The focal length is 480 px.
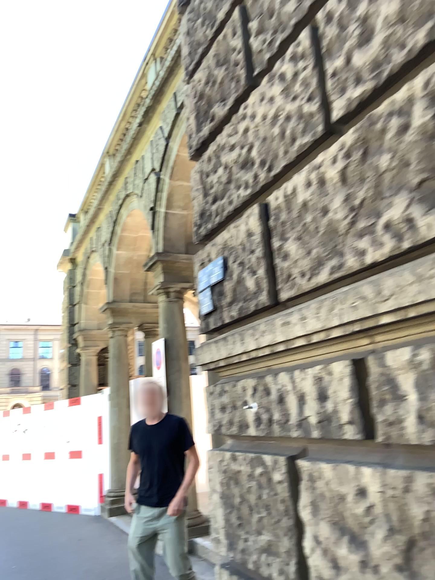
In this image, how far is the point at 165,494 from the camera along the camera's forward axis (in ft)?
11.7

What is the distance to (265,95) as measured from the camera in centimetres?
203

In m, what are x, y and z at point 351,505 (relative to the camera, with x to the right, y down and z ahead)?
(0.40, 0.65, 1.45)

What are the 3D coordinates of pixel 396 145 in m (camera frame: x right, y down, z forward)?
(0.50, -0.40, 1.35)

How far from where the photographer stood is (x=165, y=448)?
356 centimetres

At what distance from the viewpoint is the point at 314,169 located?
170cm

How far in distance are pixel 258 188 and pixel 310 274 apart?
0.55 m

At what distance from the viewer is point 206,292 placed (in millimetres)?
2424

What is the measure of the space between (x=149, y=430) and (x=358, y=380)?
2550 millimetres

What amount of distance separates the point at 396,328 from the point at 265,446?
805 mm

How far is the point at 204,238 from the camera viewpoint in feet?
8.44

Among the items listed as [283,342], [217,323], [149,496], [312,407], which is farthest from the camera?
[149,496]

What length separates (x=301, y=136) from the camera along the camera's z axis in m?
1.79

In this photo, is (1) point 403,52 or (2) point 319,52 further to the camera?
(2) point 319,52

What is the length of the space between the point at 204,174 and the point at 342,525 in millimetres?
1756

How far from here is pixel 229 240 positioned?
2293 millimetres

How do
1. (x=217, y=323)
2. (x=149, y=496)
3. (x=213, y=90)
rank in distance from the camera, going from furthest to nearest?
(x=149, y=496), (x=213, y=90), (x=217, y=323)

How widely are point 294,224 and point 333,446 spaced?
2.62 feet

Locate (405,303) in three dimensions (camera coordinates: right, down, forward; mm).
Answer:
(482, 39, 1245)

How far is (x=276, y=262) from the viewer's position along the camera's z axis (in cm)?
192

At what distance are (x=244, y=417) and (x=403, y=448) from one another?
824 millimetres

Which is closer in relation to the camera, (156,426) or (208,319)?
(208,319)

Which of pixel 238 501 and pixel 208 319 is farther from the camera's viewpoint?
pixel 208 319
